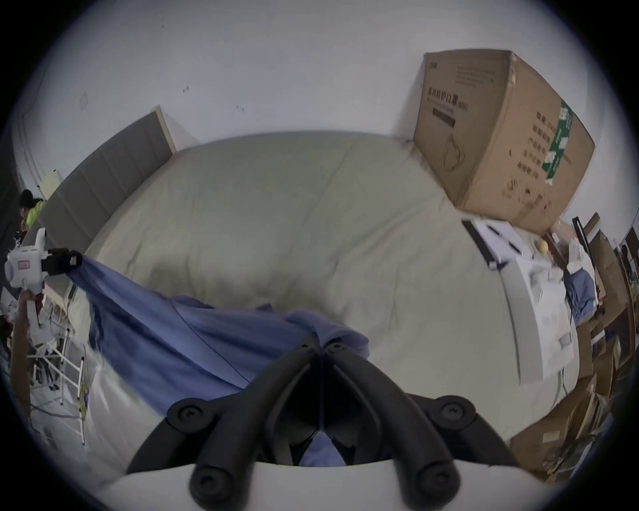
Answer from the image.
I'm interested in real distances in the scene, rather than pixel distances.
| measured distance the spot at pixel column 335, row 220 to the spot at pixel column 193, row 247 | 33 cm |
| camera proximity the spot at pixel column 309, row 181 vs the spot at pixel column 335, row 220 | the spot at pixel column 335, row 220 |
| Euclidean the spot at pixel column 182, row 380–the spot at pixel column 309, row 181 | 54 cm |
